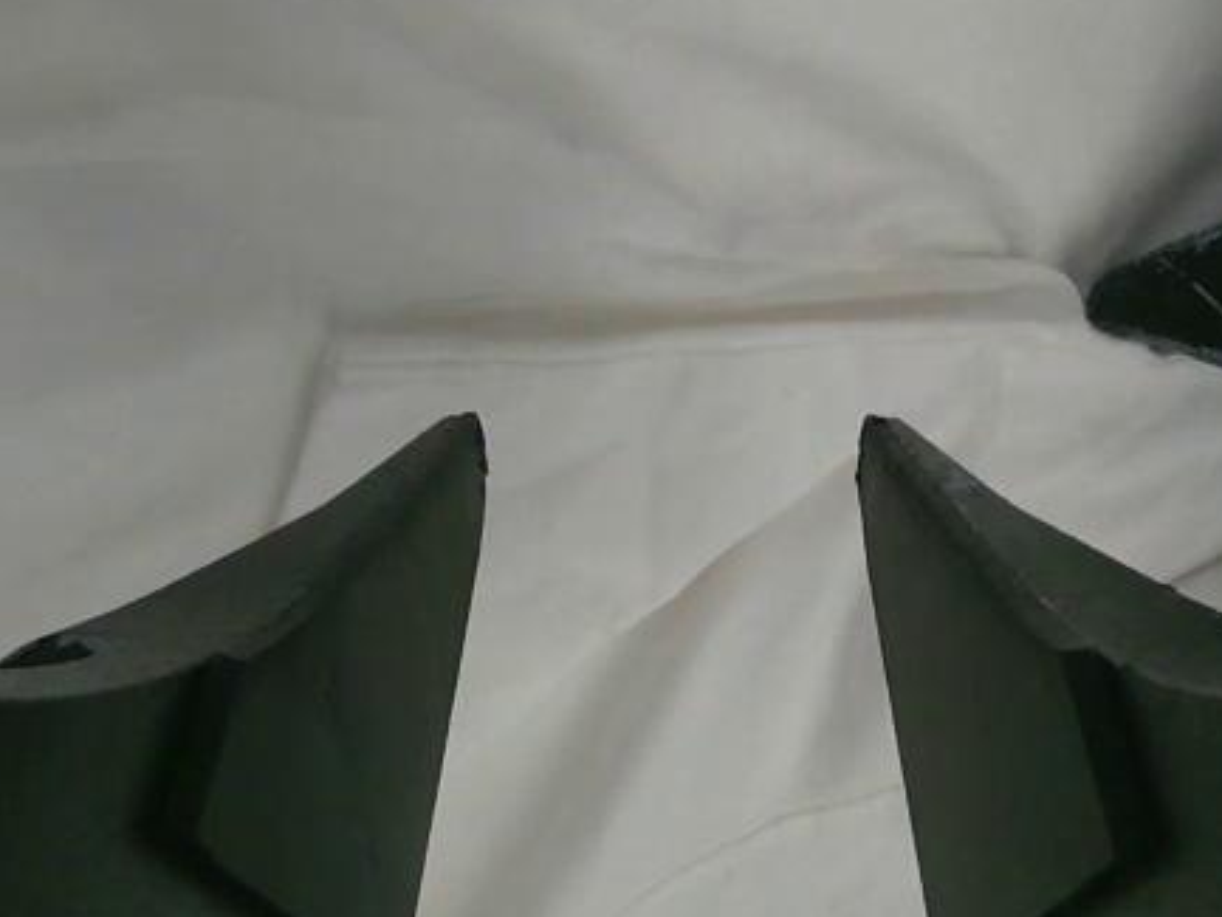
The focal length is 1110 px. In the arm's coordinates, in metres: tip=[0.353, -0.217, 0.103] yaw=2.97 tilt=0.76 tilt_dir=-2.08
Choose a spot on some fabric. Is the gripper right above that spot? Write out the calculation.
Fabric: at (150, 227)
Spot straight below the gripper: (555, 332)
Offset right in the image ≈ -0.074 m
Offset up in the image ≈ 0.024 m
Image right, in the arm's axes = (cos(yaw), sin(yaw)) = (cos(2.97), sin(2.97)) = (-0.985, 0.171)
Image up, in the arm's axes = (-sin(yaw), cos(yaw)) = (-0.171, -0.985)
Move = offset right * image right + offset up * image up = -0.074 * (-0.985, 0.171) + 0.024 * (-0.171, -0.985) = (0.069, -0.036) m
Target = tip + move = (0.353, -0.217) + (0.069, -0.036) = (0.422, -0.253) m
Distance to move = sqrt(0.069^2 + (-0.036)^2) = 0.078 m
Lined up (within 0.02 m)? 0.078 >= 0.02, so no
